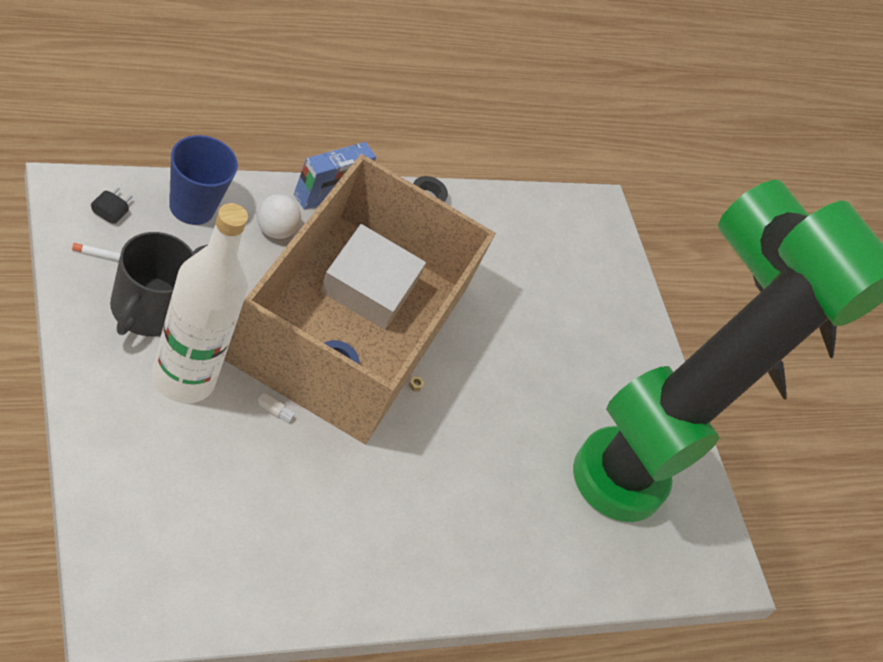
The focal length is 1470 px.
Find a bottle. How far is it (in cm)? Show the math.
Pixel: (202, 313)
Endpoints: (173, 293), (239, 312)
Span in the image = √((239 - 173)² + (312 - 293)²) = 69 px
Physical span ≈ 7.4 cm
Depth = focal length · physical span / span in the image = 1470 · 7.4 / 69 = 157.7 cm
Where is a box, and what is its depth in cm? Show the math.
Pixel: (326, 173)
Endpoints: (294, 195), (362, 142)
Span in the image = √((362 - 294)² + (195 - 142)²) = 86 px
Physical span ≈ 11.4 cm
Depth = focal length · physical span / span in the image = 1470 · 11.4 / 86 = 194.9 cm
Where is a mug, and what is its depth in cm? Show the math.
Pixel: (150, 270)
Endpoints: (124, 334), (165, 234)
Span in the image = √((165 - 124)² + (334 - 234)²) = 108 px
Physical span ≈ 13.0 cm
Depth = focal length · physical span / span in the image = 1470 · 13.0 / 108 = 176.9 cm
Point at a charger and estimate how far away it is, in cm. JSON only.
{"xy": [110, 206], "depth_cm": 181.9}
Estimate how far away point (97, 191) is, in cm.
185.5
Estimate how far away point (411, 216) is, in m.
1.893
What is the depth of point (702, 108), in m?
3.837
